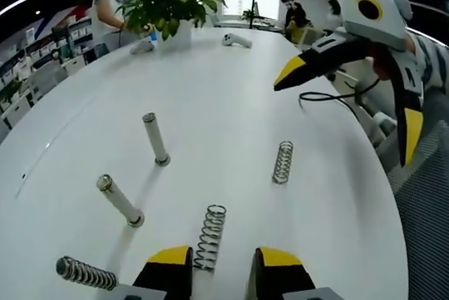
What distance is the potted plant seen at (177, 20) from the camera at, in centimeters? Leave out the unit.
43.7
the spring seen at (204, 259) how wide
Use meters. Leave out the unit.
0.016
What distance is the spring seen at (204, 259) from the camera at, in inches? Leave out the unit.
4.6
